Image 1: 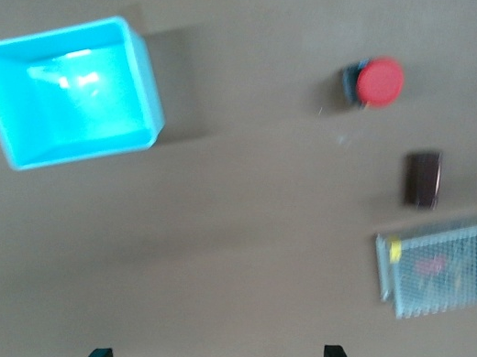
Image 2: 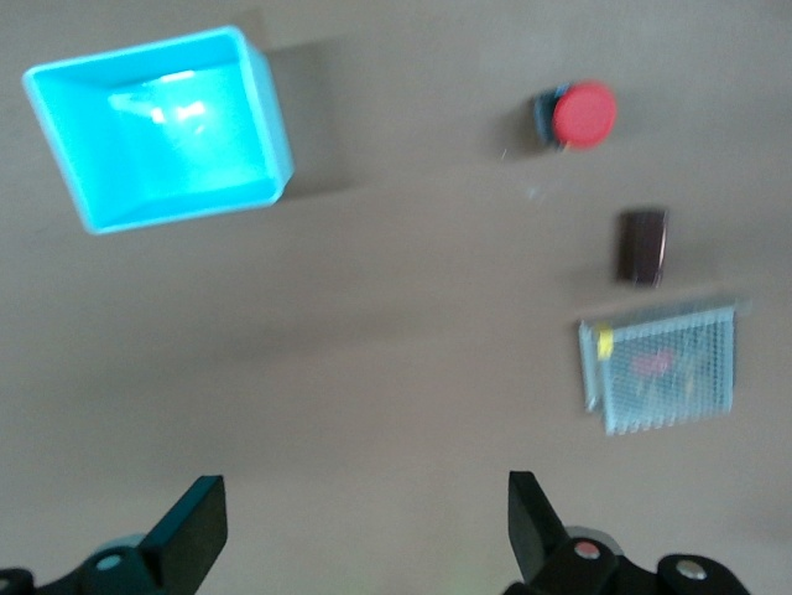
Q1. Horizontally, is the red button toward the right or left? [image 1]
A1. right

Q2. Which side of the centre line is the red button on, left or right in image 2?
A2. right

